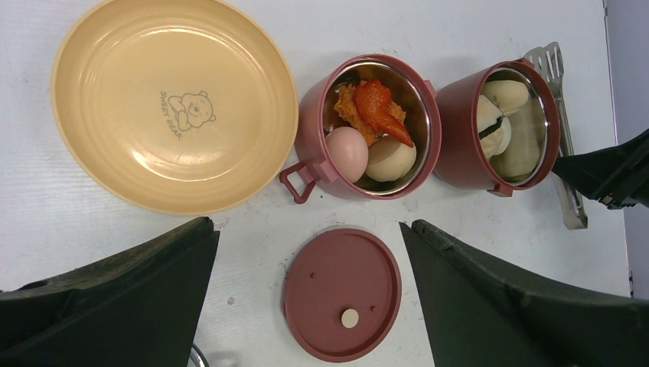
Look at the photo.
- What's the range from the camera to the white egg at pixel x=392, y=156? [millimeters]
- about 337 millimeters
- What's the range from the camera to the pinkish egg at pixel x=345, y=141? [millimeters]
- about 334 millimeters
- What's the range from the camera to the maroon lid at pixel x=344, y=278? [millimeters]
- about 374 millimeters
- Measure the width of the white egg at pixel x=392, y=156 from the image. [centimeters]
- about 4.7 centimeters
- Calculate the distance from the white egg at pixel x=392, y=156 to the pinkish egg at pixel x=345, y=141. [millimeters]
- about 51 millimeters
